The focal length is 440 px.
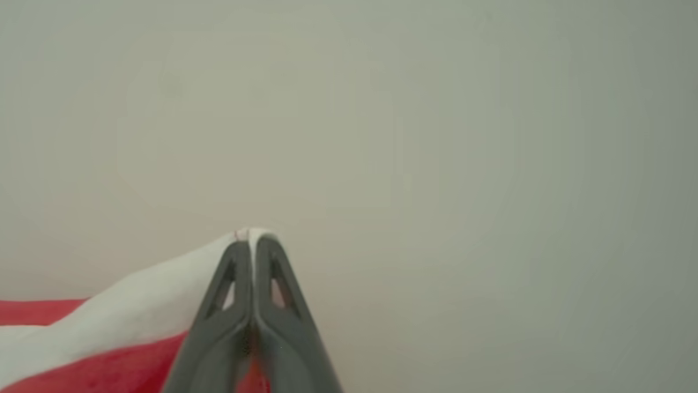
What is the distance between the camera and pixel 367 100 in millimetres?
200

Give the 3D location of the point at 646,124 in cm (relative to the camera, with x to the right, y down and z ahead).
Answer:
(12.1, -2.9, 20.3)

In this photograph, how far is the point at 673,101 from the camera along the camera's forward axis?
203 millimetres

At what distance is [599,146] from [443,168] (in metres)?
0.064

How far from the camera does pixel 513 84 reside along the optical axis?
20.1cm

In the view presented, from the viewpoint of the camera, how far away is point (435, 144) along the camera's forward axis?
0.200 m

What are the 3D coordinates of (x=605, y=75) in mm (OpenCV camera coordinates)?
(104, -49, 202)

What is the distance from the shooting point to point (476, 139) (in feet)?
0.659

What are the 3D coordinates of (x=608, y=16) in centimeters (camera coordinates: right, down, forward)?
(10.4, -7.2, 20.1)

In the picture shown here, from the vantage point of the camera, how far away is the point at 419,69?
0.657 feet

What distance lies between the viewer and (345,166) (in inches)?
7.85

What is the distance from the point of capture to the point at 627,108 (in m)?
0.203

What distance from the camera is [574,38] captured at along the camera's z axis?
7.93 inches
